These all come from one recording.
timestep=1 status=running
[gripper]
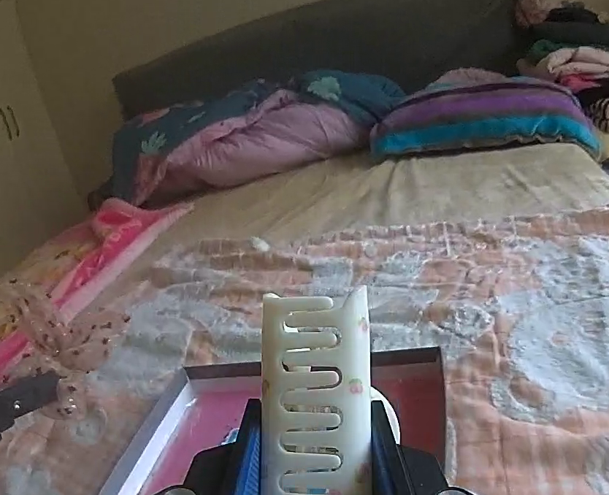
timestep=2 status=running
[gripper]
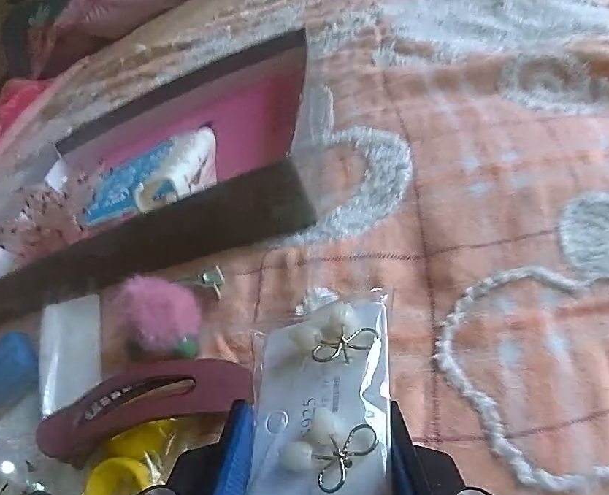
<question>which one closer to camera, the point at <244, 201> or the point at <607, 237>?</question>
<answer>point at <607, 237></answer>
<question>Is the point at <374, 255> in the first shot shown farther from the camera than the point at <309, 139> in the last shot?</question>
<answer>yes</answer>
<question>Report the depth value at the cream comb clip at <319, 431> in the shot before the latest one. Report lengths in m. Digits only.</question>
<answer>0.10</answer>
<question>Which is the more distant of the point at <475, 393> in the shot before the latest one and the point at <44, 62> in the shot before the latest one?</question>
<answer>point at <44, 62> in the shot before the latest one</answer>
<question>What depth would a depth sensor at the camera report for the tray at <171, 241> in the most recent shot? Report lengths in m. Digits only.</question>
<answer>0.23</answer>
